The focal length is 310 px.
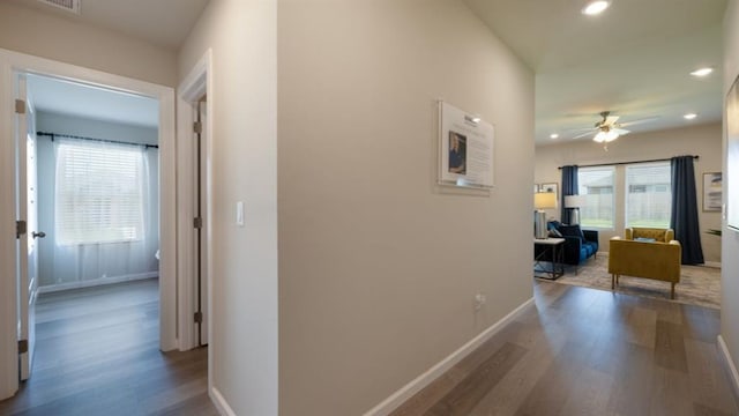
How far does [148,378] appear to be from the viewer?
7.08 feet

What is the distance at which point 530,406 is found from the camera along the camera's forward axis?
1.83 metres

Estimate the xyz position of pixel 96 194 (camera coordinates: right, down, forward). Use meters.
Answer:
(-4.06, -0.20, 4.57)

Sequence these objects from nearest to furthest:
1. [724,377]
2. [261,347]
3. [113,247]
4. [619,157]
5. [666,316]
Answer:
[261,347]
[724,377]
[666,316]
[113,247]
[619,157]

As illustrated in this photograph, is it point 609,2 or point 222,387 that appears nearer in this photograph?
point 222,387

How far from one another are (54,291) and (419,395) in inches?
204

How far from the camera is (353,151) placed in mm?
1565

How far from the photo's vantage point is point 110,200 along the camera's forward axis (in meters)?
4.70

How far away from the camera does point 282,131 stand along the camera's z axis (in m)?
1.30

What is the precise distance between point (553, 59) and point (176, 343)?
4503 millimetres

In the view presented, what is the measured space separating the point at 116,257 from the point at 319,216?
200 inches

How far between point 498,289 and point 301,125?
2.38 meters

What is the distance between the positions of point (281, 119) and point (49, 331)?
348 centimetres

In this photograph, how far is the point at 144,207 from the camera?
5.01 metres

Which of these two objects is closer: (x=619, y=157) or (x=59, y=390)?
(x=59, y=390)

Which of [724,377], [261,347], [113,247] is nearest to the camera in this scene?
[261,347]

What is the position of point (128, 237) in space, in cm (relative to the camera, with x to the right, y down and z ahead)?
(-384, 47, 489)

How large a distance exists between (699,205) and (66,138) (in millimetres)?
10929

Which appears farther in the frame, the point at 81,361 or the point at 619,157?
the point at 619,157

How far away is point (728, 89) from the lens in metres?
2.22

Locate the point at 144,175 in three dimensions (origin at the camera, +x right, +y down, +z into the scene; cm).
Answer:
(-364, -53, 498)

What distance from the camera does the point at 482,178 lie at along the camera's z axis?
2.51 metres

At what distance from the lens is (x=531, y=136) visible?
3434 mm
